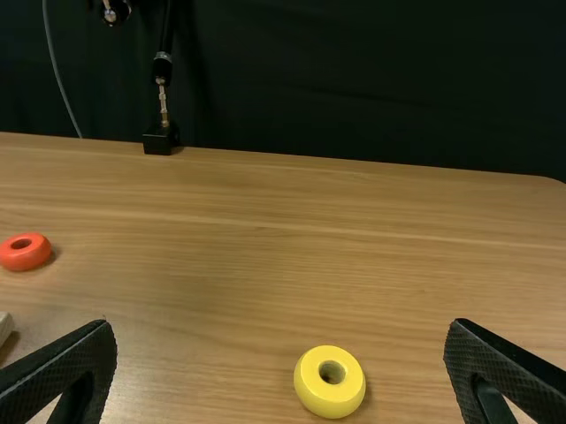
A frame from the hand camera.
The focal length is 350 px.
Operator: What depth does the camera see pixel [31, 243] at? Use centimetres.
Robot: About 33.1 centimetres.
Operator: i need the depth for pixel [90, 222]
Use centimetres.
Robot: About 40.3 centimetres.
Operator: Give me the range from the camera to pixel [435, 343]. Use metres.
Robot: About 0.285 metres.
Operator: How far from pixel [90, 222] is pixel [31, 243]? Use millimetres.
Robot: About 76 millimetres.
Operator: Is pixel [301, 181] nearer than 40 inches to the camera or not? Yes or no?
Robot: Yes.
